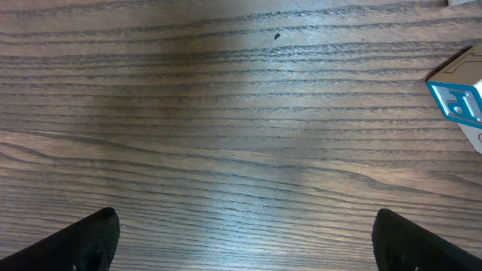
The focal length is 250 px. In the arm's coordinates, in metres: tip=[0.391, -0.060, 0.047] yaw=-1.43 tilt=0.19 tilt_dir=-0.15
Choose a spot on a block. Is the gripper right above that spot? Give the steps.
Block: at (454, 85)
Going straight down, the gripper lands at: (235, 167)
Offset right in the image ≈ 0.107 m
Offset up in the image ≈ 0.051 m
Image right, in the arm's axes = (cos(yaw), sin(yaw)) = (cos(-1.43), sin(-1.43)) = (0.140, -0.990)
Image up, in the arm's axes = (-sin(yaw), cos(yaw)) = (0.990, 0.140)
Move = offset right × image right + offset up × image up = 0.107 × (0.140, -0.990) + 0.051 × (0.990, 0.140) = (0.065, -0.099) m
New position = tip + move = (0.391, -0.060) + (0.065, -0.099) = (0.456, -0.159) m
Distance to move = √(0.065² + (-0.099)²) = 0.118 m
Lined up (within 0.02 m)? 0.118 ≥ 0.02, so no
